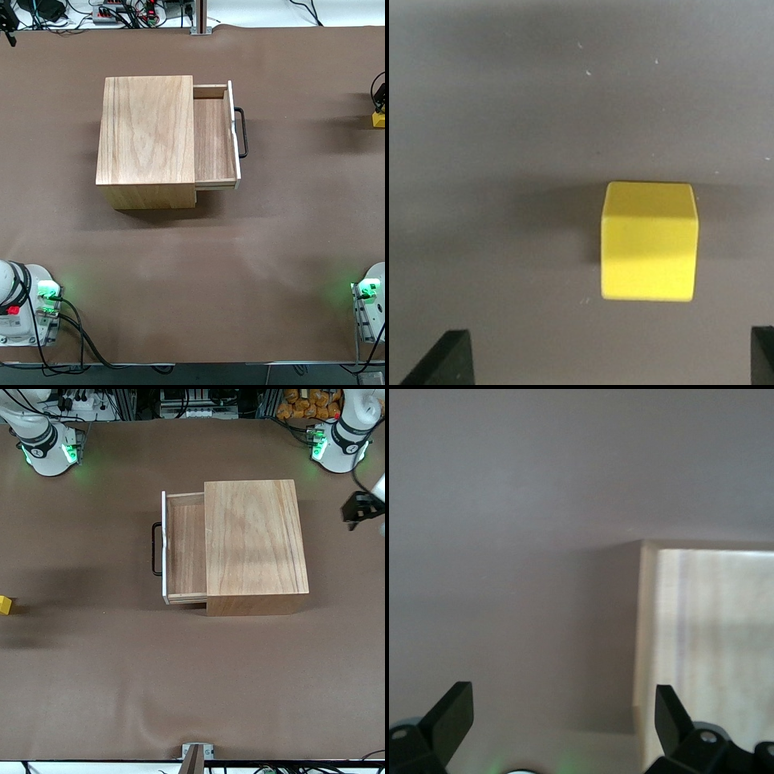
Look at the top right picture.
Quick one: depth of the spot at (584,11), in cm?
25.6
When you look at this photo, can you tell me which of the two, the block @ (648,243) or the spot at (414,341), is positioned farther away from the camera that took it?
spot at (414,341)
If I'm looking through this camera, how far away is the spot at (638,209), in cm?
25.8
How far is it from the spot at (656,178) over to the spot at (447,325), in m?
0.183
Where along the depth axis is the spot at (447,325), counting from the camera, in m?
0.351
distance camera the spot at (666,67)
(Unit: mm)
261
